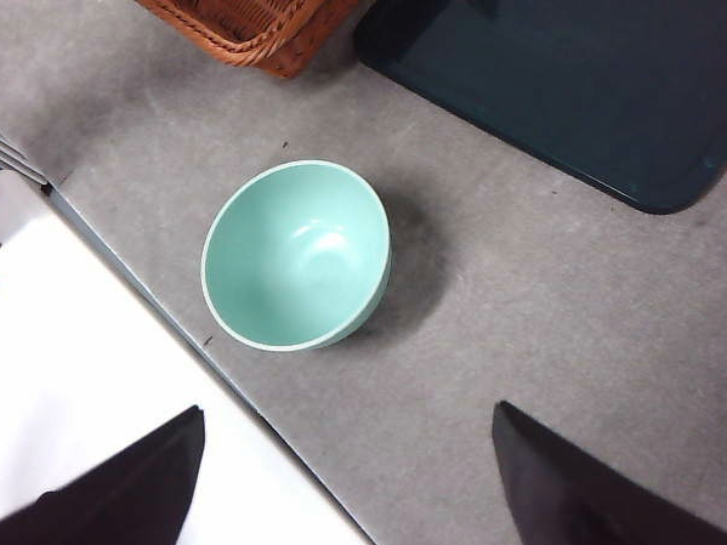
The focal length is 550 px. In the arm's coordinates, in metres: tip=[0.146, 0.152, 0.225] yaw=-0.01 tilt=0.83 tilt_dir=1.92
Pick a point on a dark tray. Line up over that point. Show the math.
Dark tray: at (557, 85)
Where the gripper would land: (479, 477)
Error right in the picture ≈ 0.070 m
Error up in the picture ≈ 0.238 m
Picture right, in the arm's axes = (cos(yaw), sin(yaw)) = (cos(-0.01), sin(-0.01)) = (1.000, -0.010)
Picture up, in the arm's axes = (-sin(yaw), cos(yaw)) = (0.010, 1.000)
Move = error right * picture right + error up * picture up = 0.070 * (1.000, -0.010) + 0.238 * (0.010, 1.000) = (0.072, 0.237) m
Goal = tip + move = (0.146, 0.152) + (0.072, 0.237) = (0.218, 0.389) m
Length of the move = sqrt(0.072^2 + 0.237^2) = 0.248 m
Lined up to begin with (within 0.02 m)? 0.248 >= 0.02, so no
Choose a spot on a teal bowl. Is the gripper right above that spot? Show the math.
Teal bowl: at (296, 255)
Where the gripper would land: (479, 477)
Error right in the picture ≈ -0.110 m
Error up in the picture ≈ 0.145 m
Picture right, in the arm's axes = (cos(yaw), sin(yaw)) = (cos(-0.01), sin(-0.01)) = (1.000, -0.010)
Picture up, in the arm's axes = (-sin(yaw), cos(yaw)) = (0.010, 1.000)
Move = error right * picture right + error up * picture up = -0.110 * (1.000, -0.010) + 0.145 * (0.010, 1.000) = (-0.109, 0.146) m
Goal = tip + move = (0.146, 0.152) + (-0.109, 0.146) = (0.037, 0.298) m
Length of the move = sqrt((-0.109)^2 + 0.146^2) = 0.182 m
Lined up (within 0.02 m)? 0.182 >= 0.02, so no
